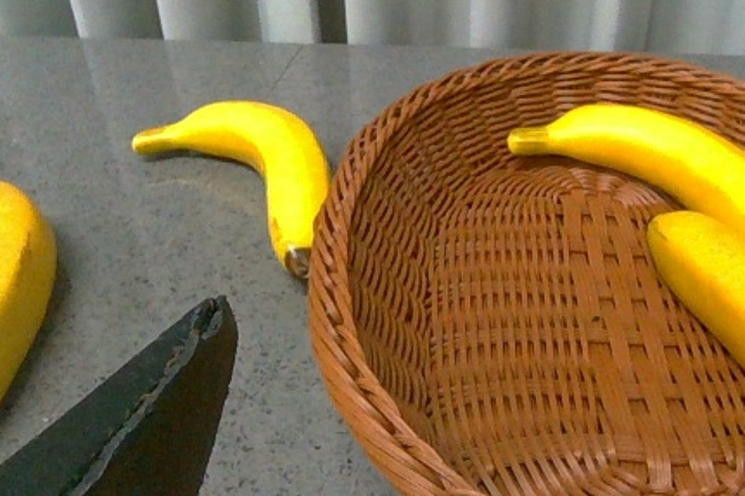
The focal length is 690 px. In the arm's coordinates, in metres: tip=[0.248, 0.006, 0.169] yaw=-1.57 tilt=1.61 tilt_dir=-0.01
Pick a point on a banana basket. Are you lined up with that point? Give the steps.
Banana basket: at (552, 412)
Spot straight below the gripper: below the image
Offset right in the image ≈ 0.034 m
Offset up in the image ≈ 0.111 m
Image right, in the arm's axes = (cos(yaw), sin(yaw)) = (cos(-1.57), sin(-1.57)) = (0.001, -1.000)
Image up, in the arm's axes = (-sin(yaw), cos(yaw)) = (1.000, 0.001)
Move = offset right × image right + offset up × image up = 0.034 × (0.001, -1.000) + 0.111 × (1.000, 0.001) = (0.111, -0.034) m
Goal = tip + move = (0.248, 0.006) + (0.111, -0.034) = (0.359, -0.028) m
Length of the move = √(0.111² + (-0.034)²) = 0.116 m
Lined up (within 0.02 m)? 0.116 ≥ 0.02, so no
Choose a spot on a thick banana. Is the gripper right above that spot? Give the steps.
Thick banana: at (661, 147)
Spot straight below the gripper: below the image
Offset right in the image ≈ 0.113 m
Offset up in the image ≈ 0.258 m
Image right, in the arm's axes = (cos(yaw), sin(yaw)) = (cos(-1.57), sin(-1.57)) = (0.001, -1.000)
Image up, in the arm's axes = (-sin(yaw), cos(yaw)) = (1.000, 0.001)
Move = offset right × image right + offset up × image up = 0.113 × (0.001, -1.000) + 0.258 × (1.000, 0.001) = (0.258, -0.113) m
Goal = tip + move = (0.248, 0.006) + (0.258, -0.113) = (0.506, -0.107) m
Length of the move = √(0.258² + (-0.113)²) = 0.282 m
Lined up (within 0.02 m)? 0.282 ≥ 0.02, so no
